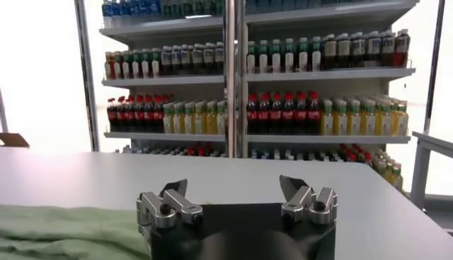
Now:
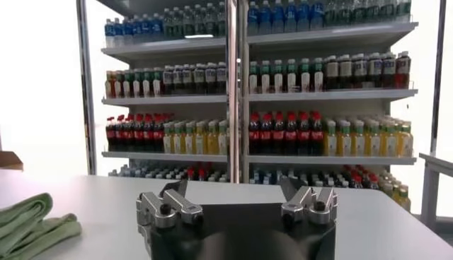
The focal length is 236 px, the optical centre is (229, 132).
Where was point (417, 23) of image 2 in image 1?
[418, 0]
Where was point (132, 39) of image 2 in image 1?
[129, 20]
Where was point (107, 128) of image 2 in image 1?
[108, 109]
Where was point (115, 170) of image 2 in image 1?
[117, 150]
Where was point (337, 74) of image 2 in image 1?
[335, 53]
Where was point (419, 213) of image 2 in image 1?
[409, 190]
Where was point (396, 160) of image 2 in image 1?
[391, 139]
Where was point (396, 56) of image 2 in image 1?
[395, 34]
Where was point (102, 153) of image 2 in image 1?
[105, 134]
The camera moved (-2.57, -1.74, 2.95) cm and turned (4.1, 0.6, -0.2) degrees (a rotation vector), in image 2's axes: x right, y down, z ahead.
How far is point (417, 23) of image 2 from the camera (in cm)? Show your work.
In image 1: (418, 0)
Lens distortion: small
Without the rotation = (418, 0) rotated by (-4.1, -0.6, 0.2) degrees = (408, 23)
Disparity in x = 408 - 417 = -9 px, too small to triangulate
Depth by eye ≈ 117.0 cm
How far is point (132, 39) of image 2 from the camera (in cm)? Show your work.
In image 1: (129, 20)
Lens distortion: small
Without the rotation = (129, 20) rotated by (-4.1, -0.6, 0.2) degrees = (130, 39)
Disparity in x = 130 - 132 = -2 px, too small to triangulate
Depth by eye ≈ 153.3 cm
